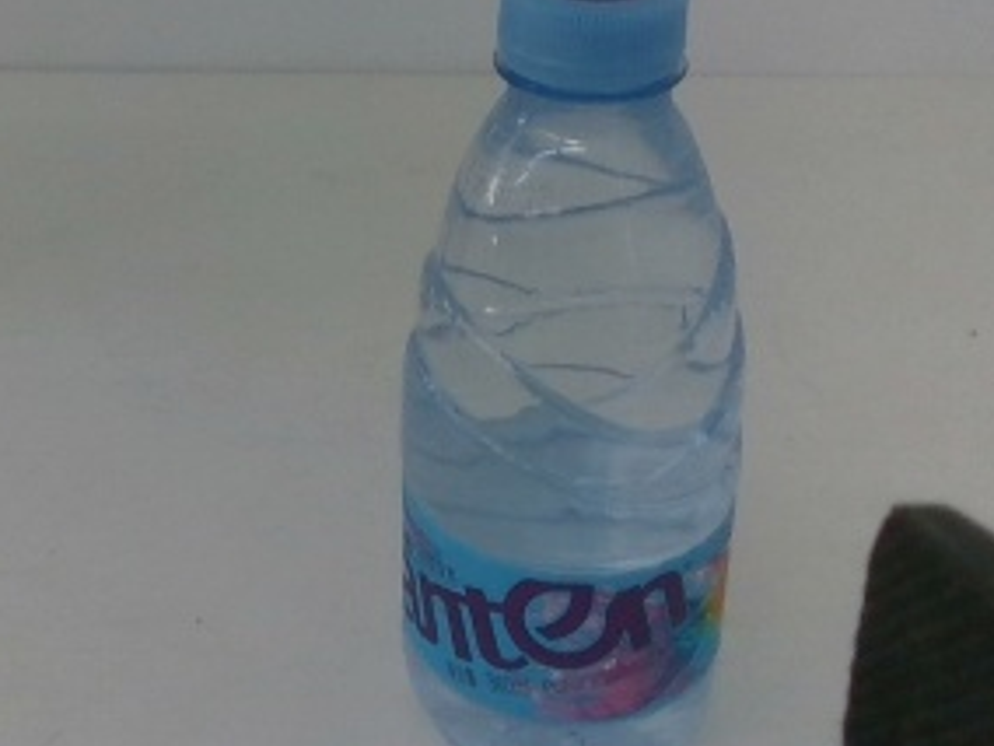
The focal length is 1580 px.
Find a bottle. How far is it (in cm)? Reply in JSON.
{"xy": [575, 344], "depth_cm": 26.4}
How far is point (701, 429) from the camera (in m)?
0.28
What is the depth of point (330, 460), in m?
0.41
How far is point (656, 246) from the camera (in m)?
0.26
